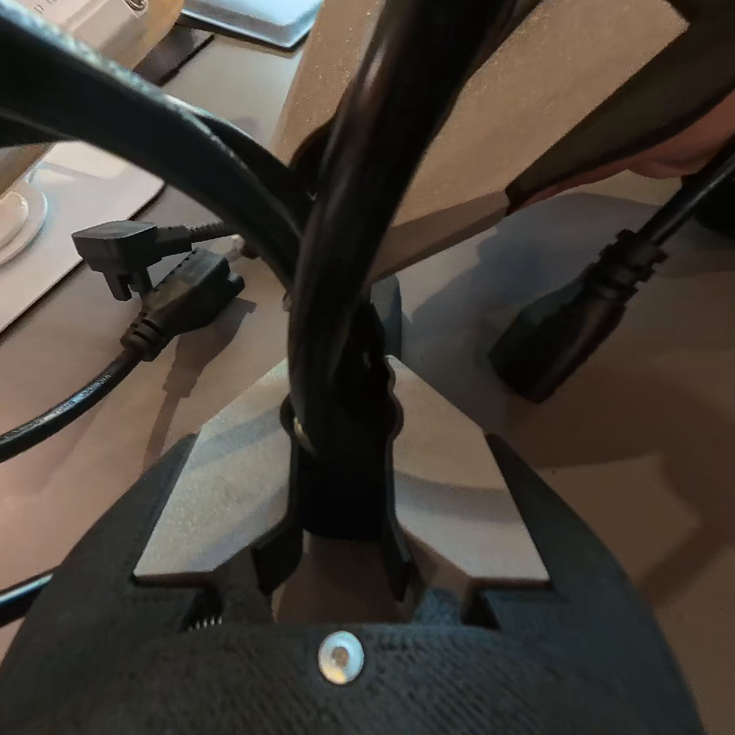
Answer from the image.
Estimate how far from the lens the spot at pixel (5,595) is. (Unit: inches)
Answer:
3.2in
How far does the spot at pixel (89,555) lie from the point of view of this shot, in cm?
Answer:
6.1cm
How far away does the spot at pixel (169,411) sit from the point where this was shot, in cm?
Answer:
18.5cm
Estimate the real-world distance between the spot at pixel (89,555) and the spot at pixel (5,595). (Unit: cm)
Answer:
4.6cm
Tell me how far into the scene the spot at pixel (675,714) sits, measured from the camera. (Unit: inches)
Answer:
1.9in
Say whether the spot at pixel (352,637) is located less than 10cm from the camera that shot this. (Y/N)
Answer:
Y
